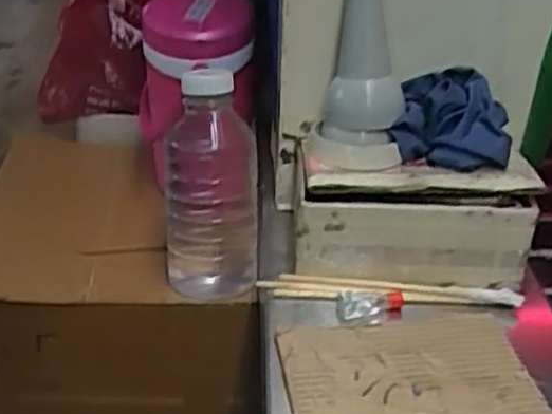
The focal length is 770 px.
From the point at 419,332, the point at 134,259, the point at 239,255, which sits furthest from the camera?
the point at 134,259

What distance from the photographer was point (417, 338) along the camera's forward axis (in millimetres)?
603

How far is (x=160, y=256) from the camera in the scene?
85.2cm

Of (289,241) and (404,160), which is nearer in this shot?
(404,160)

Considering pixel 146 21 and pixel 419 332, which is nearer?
pixel 419 332

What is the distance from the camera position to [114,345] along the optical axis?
79.8 cm

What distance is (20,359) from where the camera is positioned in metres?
0.803

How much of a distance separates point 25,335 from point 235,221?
0.250 m

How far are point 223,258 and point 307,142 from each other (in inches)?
6.11

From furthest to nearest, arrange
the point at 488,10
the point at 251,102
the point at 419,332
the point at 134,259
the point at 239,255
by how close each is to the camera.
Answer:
1. the point at 251,102
2. the point at 134,259
3. the point at 239,255
4. the point at 488,10
5. the point at 419,332

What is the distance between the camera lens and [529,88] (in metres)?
0.738

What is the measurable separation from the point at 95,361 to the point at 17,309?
10.2 cm

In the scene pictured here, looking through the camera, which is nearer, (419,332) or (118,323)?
(419,332)

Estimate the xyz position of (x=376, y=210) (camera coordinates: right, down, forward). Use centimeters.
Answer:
(8.1, 0.3, 62.4)

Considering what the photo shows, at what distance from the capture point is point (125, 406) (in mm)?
840

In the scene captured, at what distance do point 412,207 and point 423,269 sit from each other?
0.201ft

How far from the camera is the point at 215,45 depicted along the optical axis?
0.818 m

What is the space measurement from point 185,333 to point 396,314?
24.5cm

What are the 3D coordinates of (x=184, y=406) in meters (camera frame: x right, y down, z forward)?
(-0.101, 0.219, 0.838)

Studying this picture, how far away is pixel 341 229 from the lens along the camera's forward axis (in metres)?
0.633

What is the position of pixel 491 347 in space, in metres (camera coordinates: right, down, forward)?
(0.165, 0.108, 0.594)

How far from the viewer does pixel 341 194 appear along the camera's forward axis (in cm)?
61.5

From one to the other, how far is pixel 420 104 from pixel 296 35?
0.631 feet
